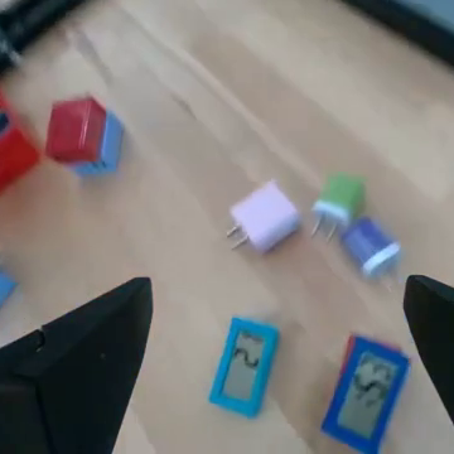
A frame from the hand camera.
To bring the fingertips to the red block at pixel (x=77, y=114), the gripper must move seventeen centimetres left, two centimetres up and thirty centimetres forward.
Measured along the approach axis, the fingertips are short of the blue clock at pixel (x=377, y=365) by eleven centimetres.
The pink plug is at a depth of thirty-two centimetres.
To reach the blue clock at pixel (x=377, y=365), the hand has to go right.
